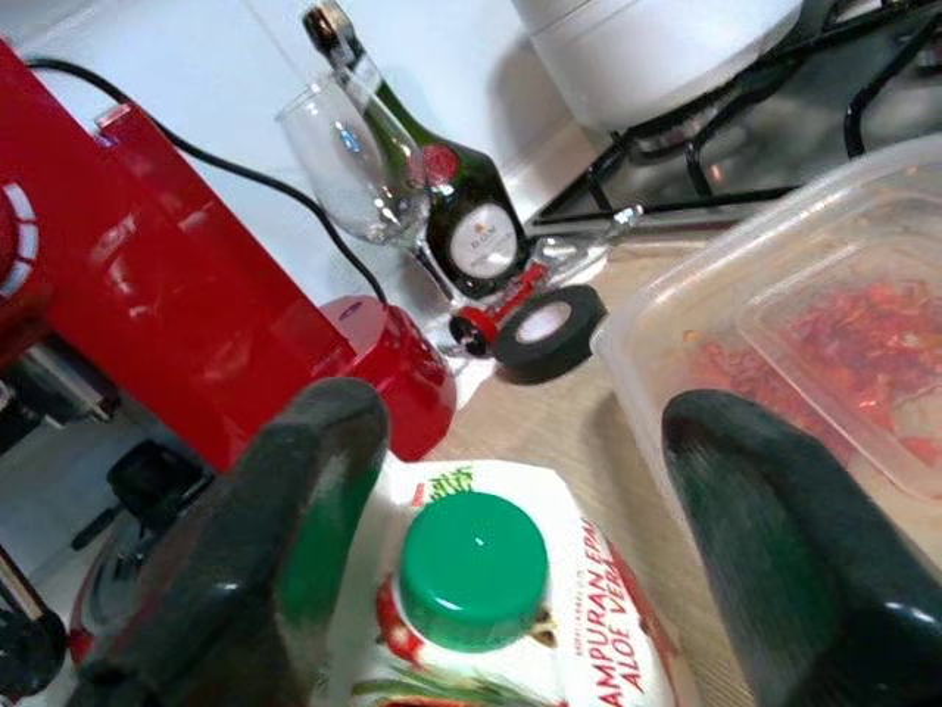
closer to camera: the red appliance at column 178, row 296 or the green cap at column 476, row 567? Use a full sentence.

Between the green cap at column 476, row 567 and the red appliance at column 178, row 296, the nearer to the camera turns out to be the green cap.

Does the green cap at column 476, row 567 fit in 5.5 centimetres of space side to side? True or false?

true

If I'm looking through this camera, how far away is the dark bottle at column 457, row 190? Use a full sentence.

The dark bottle at column 457, row 190 has a depth from the camera of 44.7 centimetres.

